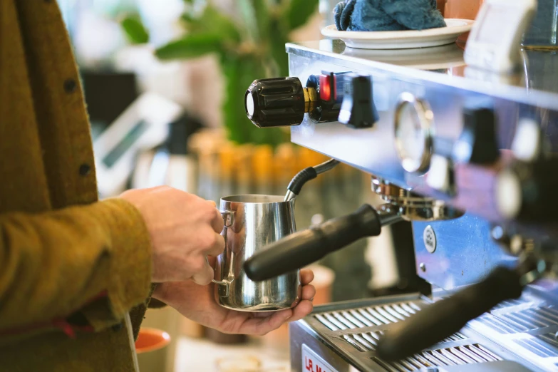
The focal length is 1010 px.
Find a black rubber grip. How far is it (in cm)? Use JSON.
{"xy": [448, 316], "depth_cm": 75.9}
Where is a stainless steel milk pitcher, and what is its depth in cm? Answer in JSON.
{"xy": [247, 242], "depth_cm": 100.0}
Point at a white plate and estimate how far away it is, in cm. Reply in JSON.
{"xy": [401, 35], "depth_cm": 92.1}
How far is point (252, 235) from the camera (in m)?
1.00
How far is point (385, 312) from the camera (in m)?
1.11
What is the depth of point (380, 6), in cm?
95.2
